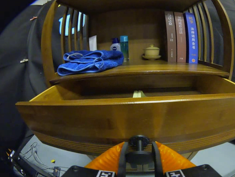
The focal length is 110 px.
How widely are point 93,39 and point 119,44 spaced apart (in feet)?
0.443

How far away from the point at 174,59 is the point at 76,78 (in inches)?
14.16

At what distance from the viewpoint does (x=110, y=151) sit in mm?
105

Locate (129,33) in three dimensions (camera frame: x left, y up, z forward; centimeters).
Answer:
(-4.8, 33.8, 51.5)

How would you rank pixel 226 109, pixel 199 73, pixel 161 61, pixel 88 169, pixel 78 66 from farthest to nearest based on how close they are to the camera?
1. pixel 161 61
2. pixel 78 66
3. pixel 199 73
4. pixel 226 109
5. pixel 88 169

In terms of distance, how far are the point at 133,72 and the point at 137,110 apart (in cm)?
14.4

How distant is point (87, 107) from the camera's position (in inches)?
5.24

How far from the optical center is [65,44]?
38.3 cm

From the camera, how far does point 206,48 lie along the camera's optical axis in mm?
292

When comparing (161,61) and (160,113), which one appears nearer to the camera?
(160,113)

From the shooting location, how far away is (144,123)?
4.96 inches

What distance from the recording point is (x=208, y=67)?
0.267 metres

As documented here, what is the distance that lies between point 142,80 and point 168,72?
16.7 centimetres

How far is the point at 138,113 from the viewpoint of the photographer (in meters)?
0.123

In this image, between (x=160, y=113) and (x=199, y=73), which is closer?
(x=160, y=113)

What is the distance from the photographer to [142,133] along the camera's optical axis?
0.429ft

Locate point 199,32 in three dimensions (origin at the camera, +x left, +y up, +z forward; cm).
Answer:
(-30.2, 27.5, 29.1)
